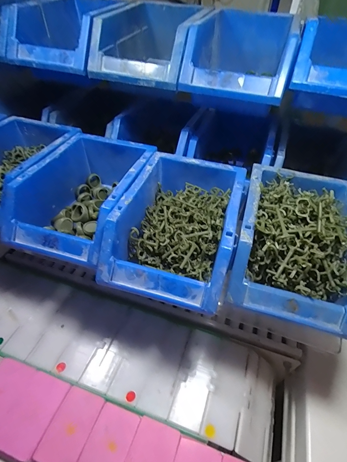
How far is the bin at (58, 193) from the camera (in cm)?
31.8
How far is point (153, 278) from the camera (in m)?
0.25
